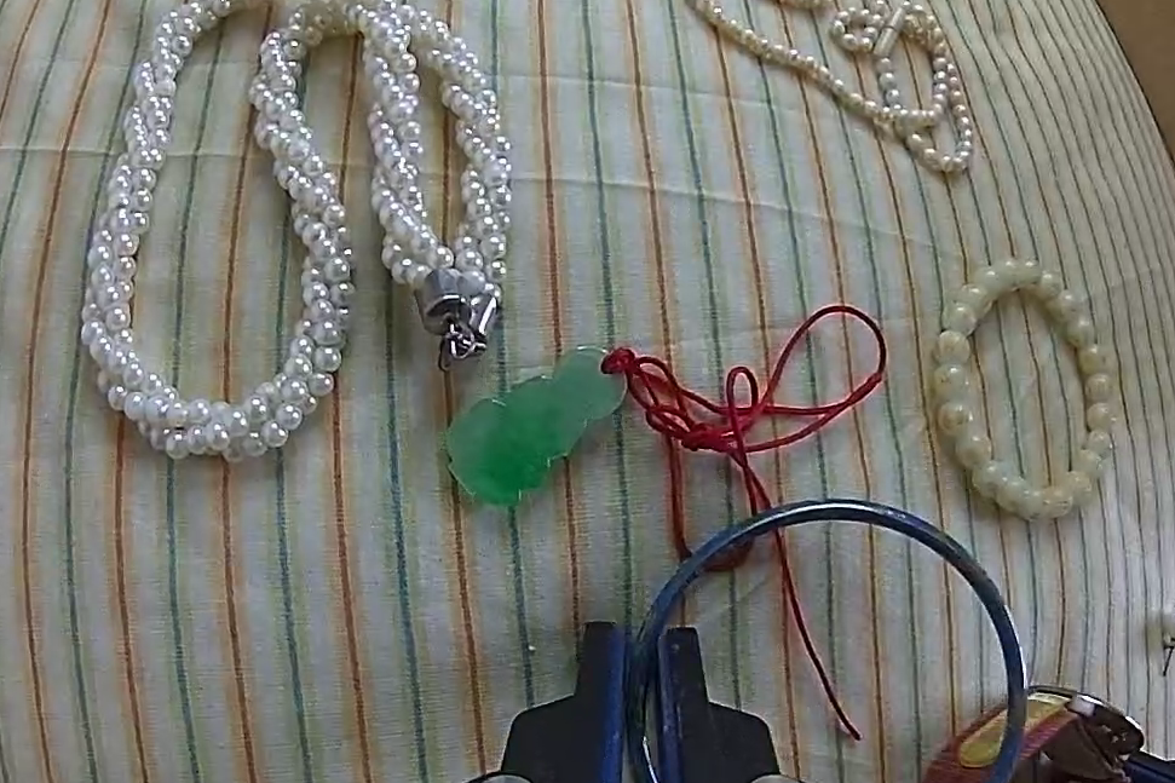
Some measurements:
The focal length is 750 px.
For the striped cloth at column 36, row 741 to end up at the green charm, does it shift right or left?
right
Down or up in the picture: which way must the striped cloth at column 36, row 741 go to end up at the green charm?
up
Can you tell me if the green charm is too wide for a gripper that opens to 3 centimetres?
no
